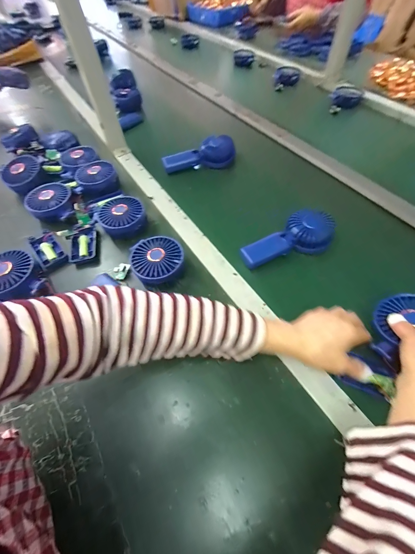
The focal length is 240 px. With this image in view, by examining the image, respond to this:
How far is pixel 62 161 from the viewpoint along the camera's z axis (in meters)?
0.56

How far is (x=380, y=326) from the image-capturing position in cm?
33.8

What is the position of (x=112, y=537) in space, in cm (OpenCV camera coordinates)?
(-9.9, 27.2, 24.6)

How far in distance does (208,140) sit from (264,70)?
2.164 ft

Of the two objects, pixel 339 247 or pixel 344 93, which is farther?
pixel 344 93

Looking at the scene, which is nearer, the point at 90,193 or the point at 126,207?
the point at 126,207

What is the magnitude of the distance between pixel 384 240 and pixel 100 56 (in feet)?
4.26

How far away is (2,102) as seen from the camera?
0.72 metres

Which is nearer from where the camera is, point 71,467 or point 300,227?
point 71,467

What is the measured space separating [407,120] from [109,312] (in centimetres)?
96.6

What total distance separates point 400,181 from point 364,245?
0.73 meters

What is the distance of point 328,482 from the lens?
27.1 cm

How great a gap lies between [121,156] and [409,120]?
2.736 ft

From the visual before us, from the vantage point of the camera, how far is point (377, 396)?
0.32 m

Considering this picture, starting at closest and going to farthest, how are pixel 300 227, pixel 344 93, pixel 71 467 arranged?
pixel 71 467 < pixel 300 227 < pixel 344 93

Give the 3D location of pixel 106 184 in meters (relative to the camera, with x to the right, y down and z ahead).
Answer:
(-0.224, -0.203, 0.521)

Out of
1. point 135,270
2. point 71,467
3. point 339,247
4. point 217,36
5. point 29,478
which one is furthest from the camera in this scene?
point 217,36

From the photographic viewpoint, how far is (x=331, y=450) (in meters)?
0.29

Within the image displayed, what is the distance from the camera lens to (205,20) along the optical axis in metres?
1.24

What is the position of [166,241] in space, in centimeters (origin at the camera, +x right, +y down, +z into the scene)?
(-7.1, -6.1, 40.7)

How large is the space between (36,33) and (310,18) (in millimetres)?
1254

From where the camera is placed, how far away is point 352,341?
0.990 ft

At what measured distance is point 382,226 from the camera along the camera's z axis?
0.53 metres
